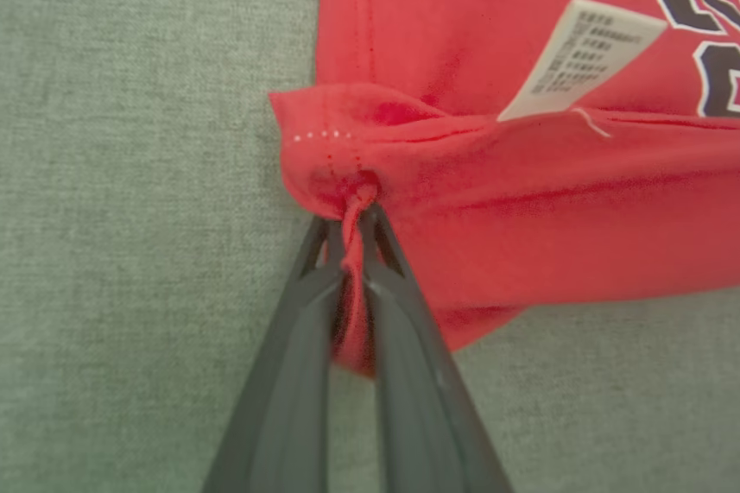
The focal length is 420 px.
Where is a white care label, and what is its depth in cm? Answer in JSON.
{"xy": [579, 58], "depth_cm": 9.5}
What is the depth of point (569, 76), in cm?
10.2
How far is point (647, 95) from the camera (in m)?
0.143
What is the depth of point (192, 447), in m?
0.089
